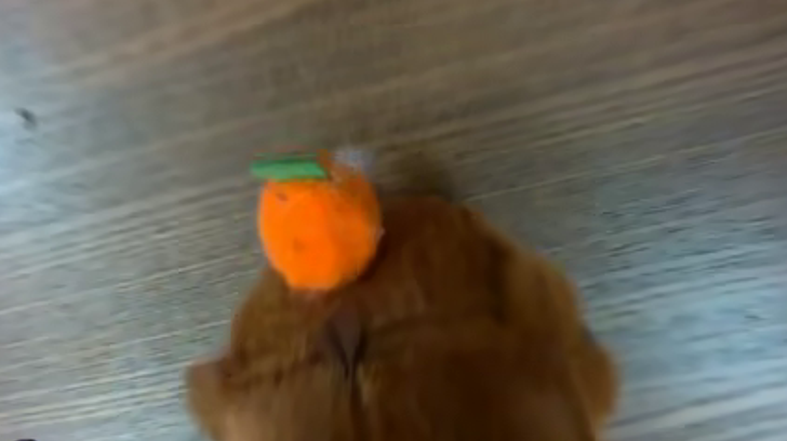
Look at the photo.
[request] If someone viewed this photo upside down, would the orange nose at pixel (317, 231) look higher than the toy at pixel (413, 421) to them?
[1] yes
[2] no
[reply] 2
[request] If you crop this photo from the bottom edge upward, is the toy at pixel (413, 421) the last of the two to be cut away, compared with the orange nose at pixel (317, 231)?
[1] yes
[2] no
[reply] 2
